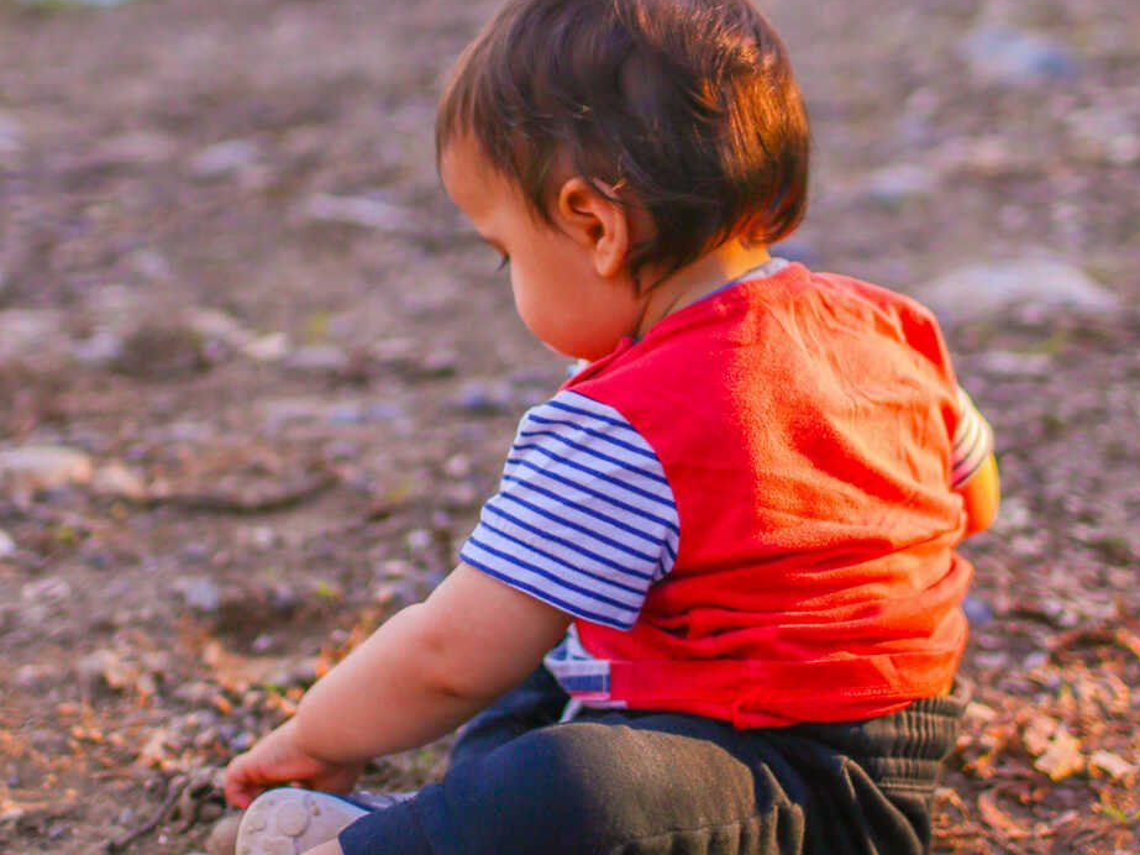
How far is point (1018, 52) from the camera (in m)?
4.69
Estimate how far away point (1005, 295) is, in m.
3.48
